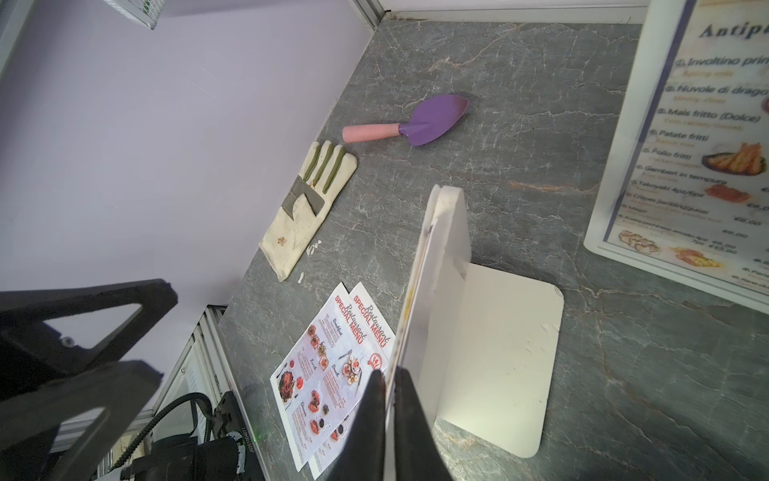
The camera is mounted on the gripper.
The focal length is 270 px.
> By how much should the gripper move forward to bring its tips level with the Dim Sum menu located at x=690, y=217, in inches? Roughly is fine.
4 inches
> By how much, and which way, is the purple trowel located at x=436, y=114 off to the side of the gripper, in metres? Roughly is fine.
right by 0.07 metres
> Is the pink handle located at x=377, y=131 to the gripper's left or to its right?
left
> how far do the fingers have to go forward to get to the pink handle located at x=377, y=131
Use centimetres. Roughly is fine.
39 centimetres
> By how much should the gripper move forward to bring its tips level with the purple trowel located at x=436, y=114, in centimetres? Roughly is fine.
36 centimetres
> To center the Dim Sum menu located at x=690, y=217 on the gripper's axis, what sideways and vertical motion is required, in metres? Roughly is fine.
right by 0.19 metres / up by 0.02 metres
